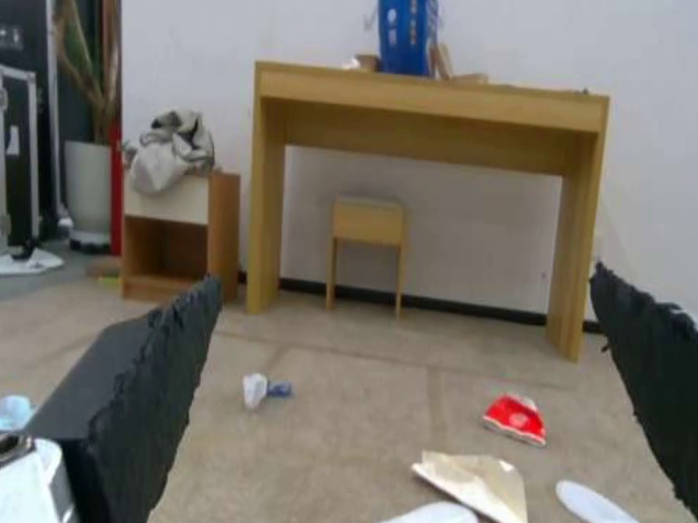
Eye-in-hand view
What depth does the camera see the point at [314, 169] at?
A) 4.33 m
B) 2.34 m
B
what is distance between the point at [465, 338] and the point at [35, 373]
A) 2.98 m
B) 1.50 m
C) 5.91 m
B
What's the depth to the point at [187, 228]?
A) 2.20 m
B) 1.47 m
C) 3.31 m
A
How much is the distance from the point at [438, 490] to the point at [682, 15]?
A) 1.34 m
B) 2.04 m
B
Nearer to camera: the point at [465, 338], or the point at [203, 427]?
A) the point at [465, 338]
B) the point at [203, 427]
B
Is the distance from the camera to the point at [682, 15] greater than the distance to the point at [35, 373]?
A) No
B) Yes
B
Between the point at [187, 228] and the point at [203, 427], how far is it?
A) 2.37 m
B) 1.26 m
B
